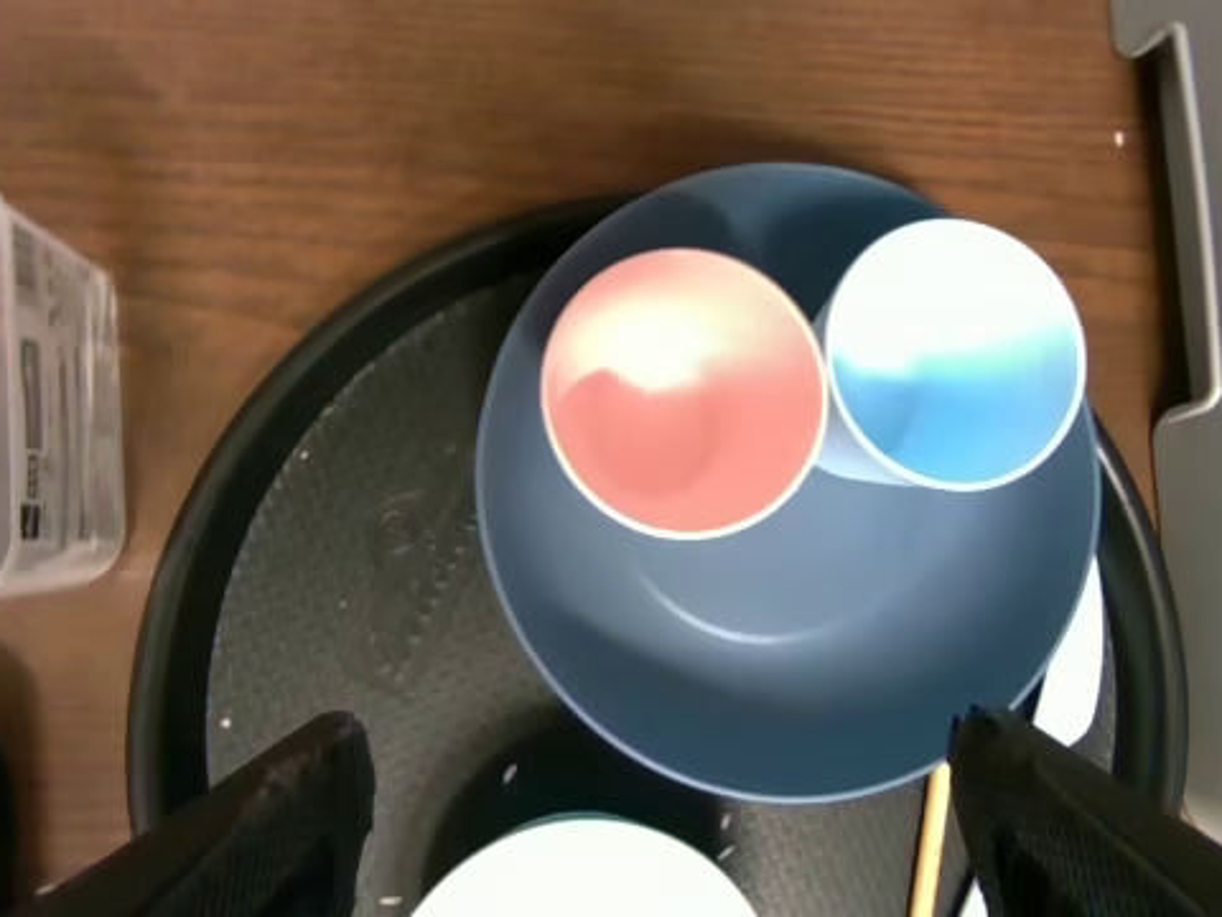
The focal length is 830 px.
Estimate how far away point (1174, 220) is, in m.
0.331
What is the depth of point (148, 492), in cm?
28.2
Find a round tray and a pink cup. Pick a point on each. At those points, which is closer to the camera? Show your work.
Round tray: at (322, 610), depth ≈ 28.3 cm
Pink cup: at (686, 393), depth ≈ 23.8 cm
Compare the depths: 23.8 < 28.3
Closer: pink cup
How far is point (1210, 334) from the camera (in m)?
0.300
